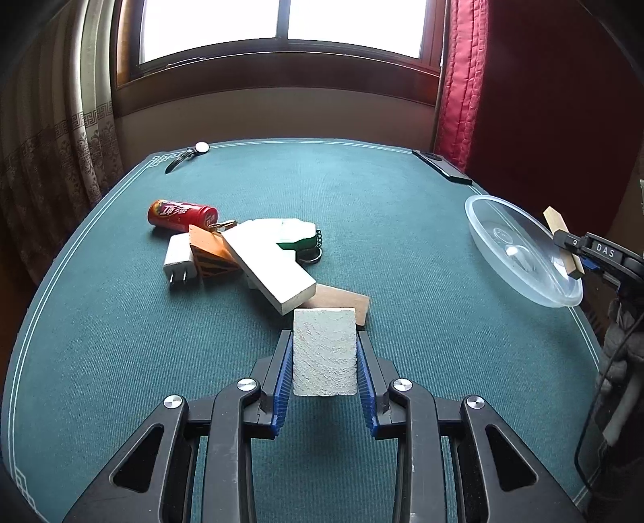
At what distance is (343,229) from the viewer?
0.267m

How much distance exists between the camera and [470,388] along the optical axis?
0.491 ft

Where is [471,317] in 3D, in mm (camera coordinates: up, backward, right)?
(-42, -197, 138)

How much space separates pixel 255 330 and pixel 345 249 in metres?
0.119

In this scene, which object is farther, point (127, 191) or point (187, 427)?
point (127, 191)

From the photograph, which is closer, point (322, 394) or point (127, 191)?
point (322, 394)

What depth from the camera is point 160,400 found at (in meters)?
0.125

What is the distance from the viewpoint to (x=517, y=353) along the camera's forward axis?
17.0 centimetres

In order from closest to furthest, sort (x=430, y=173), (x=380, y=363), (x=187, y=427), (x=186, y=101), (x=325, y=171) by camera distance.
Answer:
(x=187, y=427) → (x=380, y=363) → (x=325, y=171) → (x=430, y=173) → (x=186, y=101)

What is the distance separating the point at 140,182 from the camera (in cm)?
34.6

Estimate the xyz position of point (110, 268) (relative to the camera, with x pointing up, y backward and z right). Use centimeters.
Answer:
(0.4, -20.0, -23.4)

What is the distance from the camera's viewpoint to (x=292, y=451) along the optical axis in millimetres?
118

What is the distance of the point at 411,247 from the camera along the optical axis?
0.842 feet

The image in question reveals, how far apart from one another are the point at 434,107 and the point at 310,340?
0.831 metres

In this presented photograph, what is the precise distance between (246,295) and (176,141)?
69.3cm

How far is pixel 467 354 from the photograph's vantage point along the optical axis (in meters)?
0.171

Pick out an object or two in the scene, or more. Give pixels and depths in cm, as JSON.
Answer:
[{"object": "orange wedge", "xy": [209, 251], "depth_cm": 18.6}, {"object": "brown wooden block", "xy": [342, 301], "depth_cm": 18.2}, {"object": "white plug adapter", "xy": [179, 259], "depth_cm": 18.5}, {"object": "pale wooden block", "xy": [325, 354], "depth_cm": 10.5}, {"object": "wristwatch", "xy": [193, 153], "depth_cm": 41.2}, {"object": "red can", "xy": [181, 213], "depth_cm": 22.6}]

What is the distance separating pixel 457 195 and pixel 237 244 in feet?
1.266
